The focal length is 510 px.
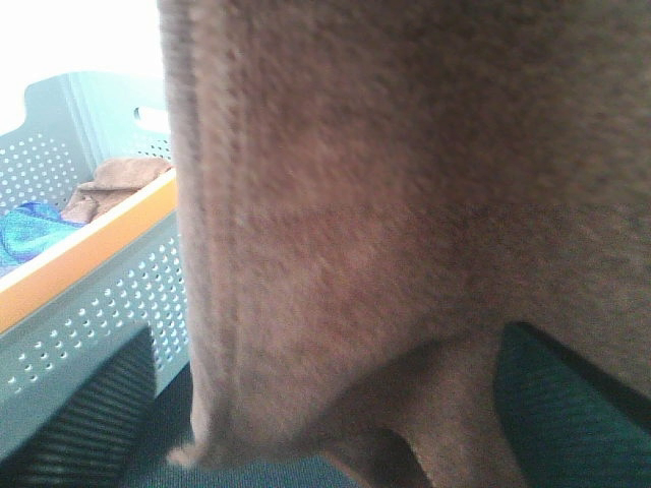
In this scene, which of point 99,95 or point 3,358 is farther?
point 99,95

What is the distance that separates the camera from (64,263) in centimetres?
25.7

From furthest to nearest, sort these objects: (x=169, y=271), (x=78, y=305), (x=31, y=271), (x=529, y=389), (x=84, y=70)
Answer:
(x=84, y=70), (x=169, y=271), (x=78, y=305), (x=31, y=271), (x=529, y=389)

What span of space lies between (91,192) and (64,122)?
0.06 metres

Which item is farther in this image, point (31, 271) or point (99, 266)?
point (99, 266)

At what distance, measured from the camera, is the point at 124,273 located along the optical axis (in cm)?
30.2

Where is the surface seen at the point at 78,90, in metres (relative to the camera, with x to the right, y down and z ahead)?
(-0.215, -0.118, 0.447)

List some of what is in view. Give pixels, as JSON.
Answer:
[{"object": "towel", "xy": [407, 203]}]

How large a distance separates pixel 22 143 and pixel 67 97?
0.06 meters

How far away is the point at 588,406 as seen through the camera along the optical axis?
8.6cm

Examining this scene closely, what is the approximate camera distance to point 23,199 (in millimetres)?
435

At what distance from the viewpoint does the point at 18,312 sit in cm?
24.3

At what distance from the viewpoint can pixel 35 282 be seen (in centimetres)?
24.5

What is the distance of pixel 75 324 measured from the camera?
11.10 inches

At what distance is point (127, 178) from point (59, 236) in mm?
75

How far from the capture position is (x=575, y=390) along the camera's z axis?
89 millimetres

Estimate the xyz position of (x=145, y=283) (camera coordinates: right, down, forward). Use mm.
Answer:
(-114, 36, 325)
